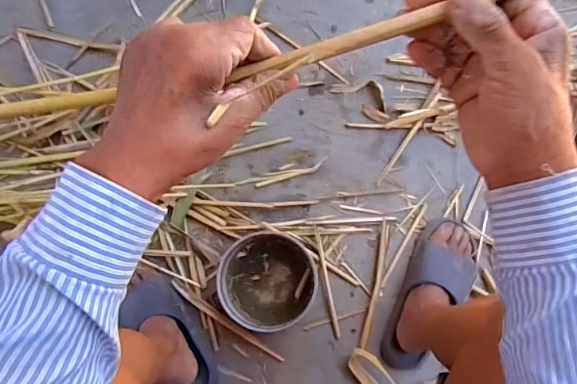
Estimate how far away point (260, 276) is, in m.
0.751
